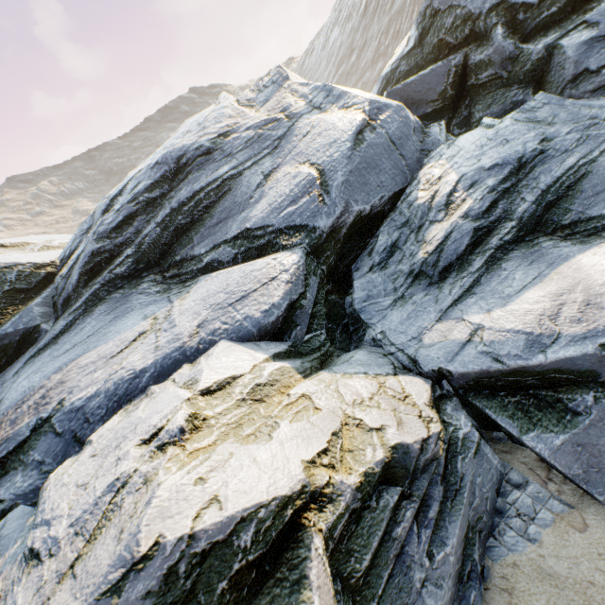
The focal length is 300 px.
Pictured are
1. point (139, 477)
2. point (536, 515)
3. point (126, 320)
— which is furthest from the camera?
point (126, 320)

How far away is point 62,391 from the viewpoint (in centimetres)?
617

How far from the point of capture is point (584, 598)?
3322mm

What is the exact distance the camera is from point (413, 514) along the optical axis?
11.2 ft

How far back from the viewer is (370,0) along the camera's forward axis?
7056 cm

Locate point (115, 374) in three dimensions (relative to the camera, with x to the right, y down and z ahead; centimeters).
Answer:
(-352, 136, 570)

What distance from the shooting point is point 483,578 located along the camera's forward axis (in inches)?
148

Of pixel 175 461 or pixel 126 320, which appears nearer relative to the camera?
pixel 175 461

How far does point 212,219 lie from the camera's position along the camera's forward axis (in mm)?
8945

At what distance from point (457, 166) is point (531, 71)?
4.92m

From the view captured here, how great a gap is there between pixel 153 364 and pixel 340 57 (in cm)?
9807

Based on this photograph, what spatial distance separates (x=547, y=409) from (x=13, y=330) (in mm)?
14213

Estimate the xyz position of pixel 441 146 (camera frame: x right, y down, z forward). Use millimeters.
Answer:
(3576, -3988, 7758)

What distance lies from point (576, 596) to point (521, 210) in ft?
17.5

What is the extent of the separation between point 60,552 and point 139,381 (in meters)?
2.73

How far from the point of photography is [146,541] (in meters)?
2.19

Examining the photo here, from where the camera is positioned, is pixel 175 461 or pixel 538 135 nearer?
pixel 175 461

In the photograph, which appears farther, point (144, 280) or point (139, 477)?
point (144, 280)

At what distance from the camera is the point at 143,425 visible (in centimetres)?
361

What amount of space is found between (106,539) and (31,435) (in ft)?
15.5

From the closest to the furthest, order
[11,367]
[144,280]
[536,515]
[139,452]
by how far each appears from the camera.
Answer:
[139,452], [536,515], [144,280], [11,367]

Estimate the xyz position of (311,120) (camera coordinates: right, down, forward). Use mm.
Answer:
(266, -5400, 8977)

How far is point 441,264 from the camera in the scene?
18.8ft
